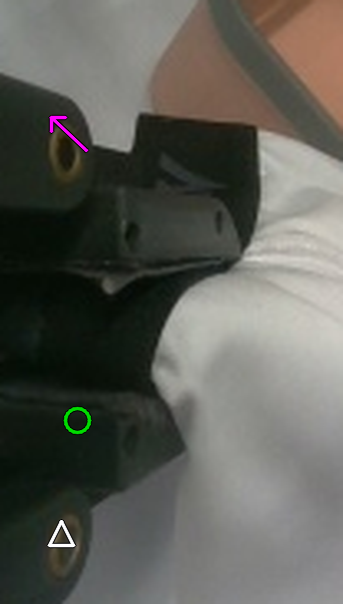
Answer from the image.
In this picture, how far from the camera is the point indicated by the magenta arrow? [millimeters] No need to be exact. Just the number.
70

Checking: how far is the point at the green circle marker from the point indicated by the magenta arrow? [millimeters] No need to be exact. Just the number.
33

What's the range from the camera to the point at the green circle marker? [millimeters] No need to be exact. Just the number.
81

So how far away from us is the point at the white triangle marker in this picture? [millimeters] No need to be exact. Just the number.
74

